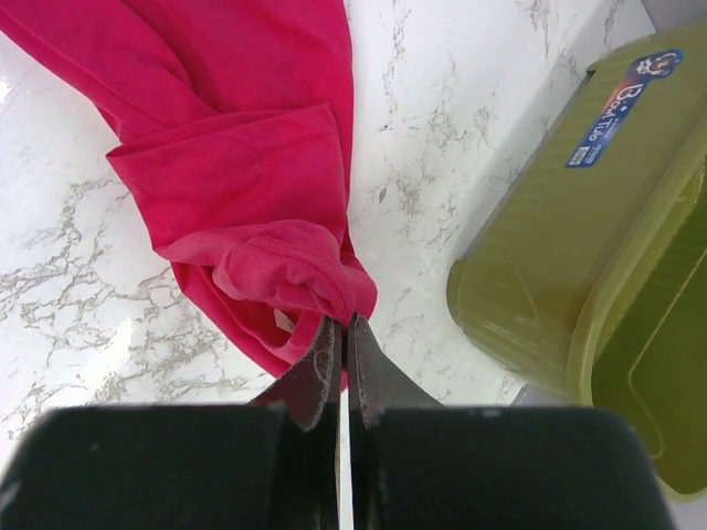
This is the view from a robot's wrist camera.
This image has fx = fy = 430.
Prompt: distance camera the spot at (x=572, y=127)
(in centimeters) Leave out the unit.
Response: 38.2

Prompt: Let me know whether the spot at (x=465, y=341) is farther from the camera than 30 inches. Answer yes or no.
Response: No

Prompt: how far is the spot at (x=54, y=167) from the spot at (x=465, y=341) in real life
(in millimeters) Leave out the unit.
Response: 376

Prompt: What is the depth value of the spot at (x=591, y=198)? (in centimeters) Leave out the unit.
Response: 31.3

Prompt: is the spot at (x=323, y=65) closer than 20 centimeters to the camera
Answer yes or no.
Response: No

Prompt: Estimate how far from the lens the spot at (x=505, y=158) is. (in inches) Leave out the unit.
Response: 16.4

